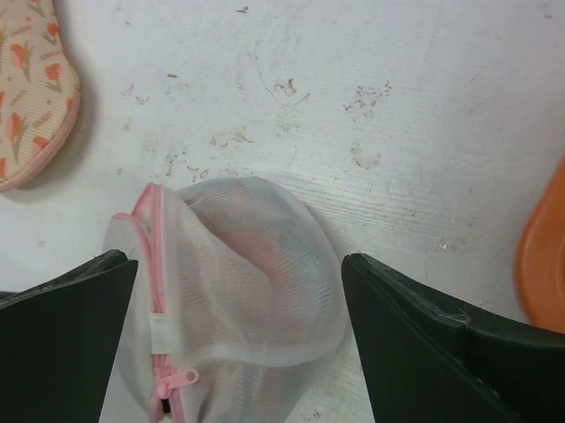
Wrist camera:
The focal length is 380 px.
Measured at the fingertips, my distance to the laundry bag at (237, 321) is 8.8 cm.
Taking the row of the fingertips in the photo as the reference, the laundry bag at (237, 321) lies below it.
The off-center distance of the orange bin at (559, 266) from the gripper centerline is 13.0 cm right.
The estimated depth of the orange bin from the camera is 15.3 cm.
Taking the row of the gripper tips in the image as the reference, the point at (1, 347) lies below it.
